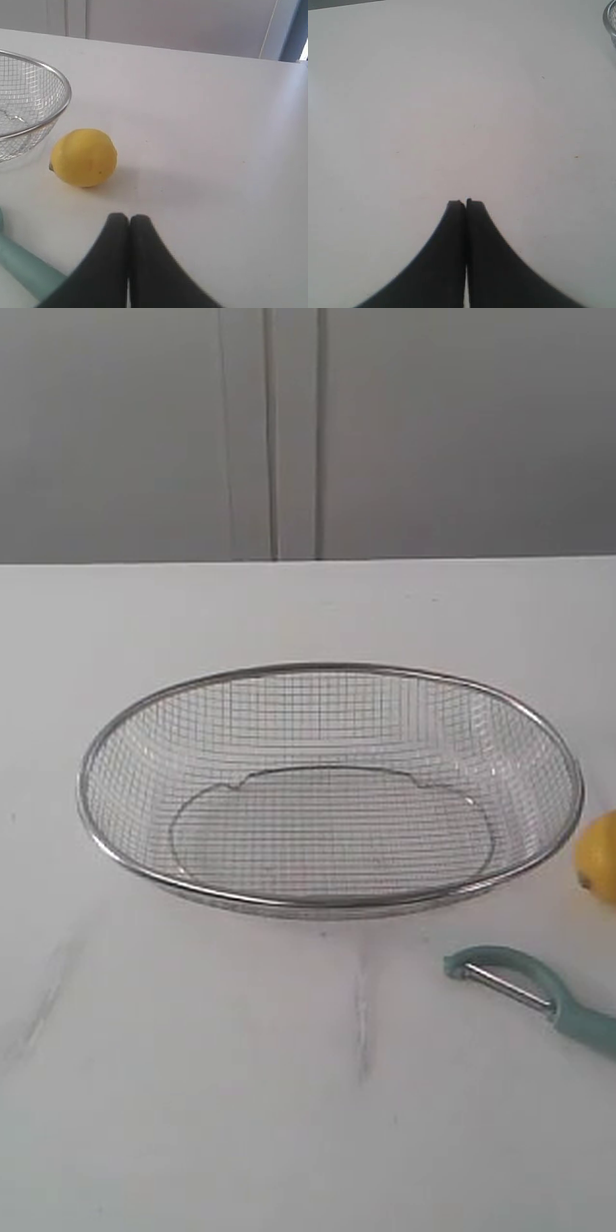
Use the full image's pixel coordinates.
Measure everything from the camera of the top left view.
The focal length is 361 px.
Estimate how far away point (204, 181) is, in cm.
39.4
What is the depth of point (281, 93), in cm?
58.7
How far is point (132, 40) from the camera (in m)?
1.08
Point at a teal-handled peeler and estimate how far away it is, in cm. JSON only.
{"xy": [4, 249], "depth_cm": 28.9}
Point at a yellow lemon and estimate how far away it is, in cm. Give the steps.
Location: (84, 156)
Edge pixels: (50, 158), (117, 158)
Size in the image = 117 − 50 = 67 px
Actual size ≈ 6.5 cm
Depth = focal length × actual size ÷ size in the image = 361 × 6.5 ÷ 67 = 35.0 cm
